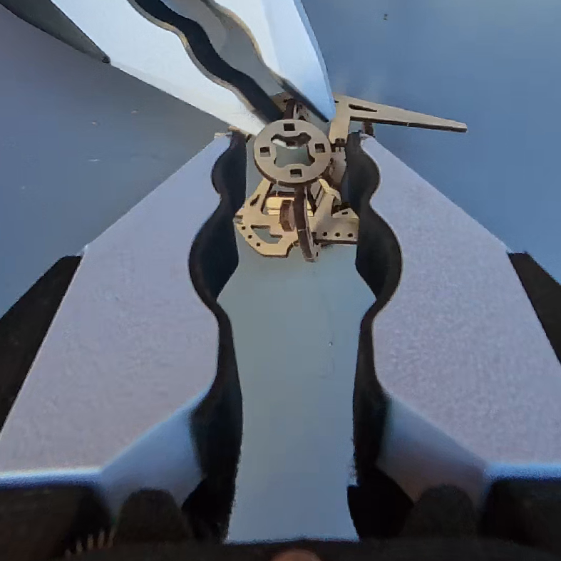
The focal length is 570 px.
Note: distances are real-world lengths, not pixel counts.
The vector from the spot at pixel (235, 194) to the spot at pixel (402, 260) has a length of 0.047 m.
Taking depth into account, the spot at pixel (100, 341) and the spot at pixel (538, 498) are 0.057 m apart.
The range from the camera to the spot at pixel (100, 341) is 0.083 m.
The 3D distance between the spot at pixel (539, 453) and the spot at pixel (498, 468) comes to 0.005 m.
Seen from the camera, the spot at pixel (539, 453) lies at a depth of 0.068 m.
